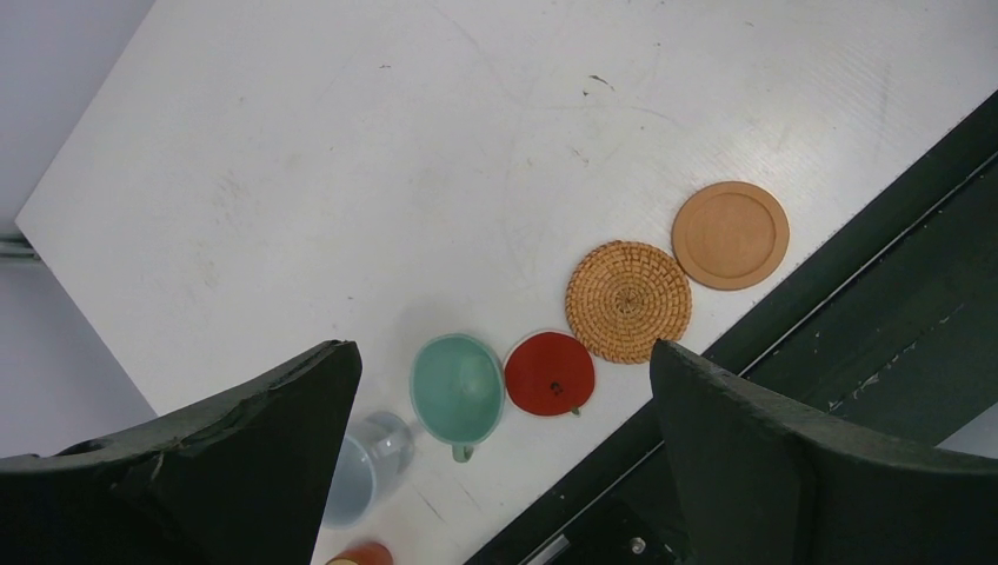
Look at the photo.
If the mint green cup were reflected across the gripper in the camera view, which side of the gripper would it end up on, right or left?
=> Right.
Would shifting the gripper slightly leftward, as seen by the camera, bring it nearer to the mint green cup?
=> Yes.
